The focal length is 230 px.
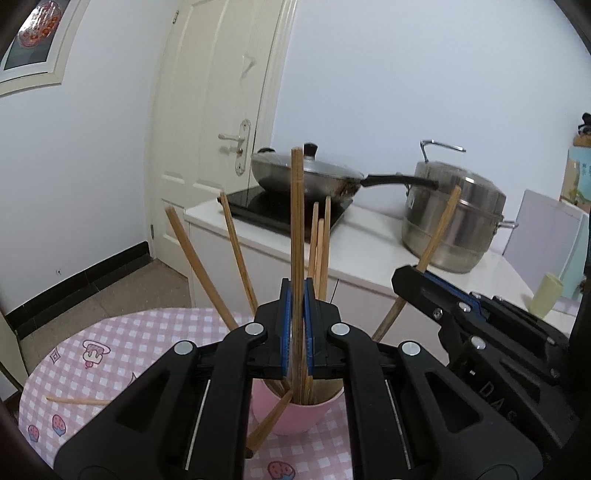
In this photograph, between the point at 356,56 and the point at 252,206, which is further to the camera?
the point at 356,56

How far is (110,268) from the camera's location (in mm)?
1194

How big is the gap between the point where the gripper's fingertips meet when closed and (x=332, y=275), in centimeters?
29.3

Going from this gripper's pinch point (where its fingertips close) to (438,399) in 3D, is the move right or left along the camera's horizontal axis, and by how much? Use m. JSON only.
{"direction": "right", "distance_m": 0.043}

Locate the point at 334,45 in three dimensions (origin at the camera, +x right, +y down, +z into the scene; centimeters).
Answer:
(14.7, -71.4, 67.3)

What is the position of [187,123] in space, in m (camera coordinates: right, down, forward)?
(-0.595, -0.564, 1.040)

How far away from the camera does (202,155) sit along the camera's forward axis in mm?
1058

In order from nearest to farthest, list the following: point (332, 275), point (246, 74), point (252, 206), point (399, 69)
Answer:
point (332, 275), point (252, 206), point (399, 69), point (246, 74)

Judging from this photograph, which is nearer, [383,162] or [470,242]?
[470,242]

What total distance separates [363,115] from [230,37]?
0.780 meters

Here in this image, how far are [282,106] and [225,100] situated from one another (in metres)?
0.300

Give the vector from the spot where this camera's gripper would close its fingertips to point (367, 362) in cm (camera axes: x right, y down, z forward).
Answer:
(2.2, 0.7, -7.1)

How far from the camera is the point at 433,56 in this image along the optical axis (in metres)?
0.551

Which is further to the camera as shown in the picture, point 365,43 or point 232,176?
point 232,176

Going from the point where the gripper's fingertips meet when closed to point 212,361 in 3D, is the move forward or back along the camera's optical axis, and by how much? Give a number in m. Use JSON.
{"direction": "back", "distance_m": 0.065}

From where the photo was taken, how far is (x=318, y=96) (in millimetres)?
773

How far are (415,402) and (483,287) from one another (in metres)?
0.570

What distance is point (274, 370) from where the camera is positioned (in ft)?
0.213

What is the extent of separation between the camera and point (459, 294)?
94 millimetres

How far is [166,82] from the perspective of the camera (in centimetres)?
101.5

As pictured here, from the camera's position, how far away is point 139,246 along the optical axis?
141.5 centimetres

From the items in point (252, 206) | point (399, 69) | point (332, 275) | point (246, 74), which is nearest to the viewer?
point (332, 275)

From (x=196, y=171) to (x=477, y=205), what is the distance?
1.200m

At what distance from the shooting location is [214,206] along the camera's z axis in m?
0.592

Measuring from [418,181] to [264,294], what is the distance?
402 mm

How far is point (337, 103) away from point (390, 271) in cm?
64.2

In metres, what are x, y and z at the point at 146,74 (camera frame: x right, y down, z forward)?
(-0.979, -0.999, 0.986)
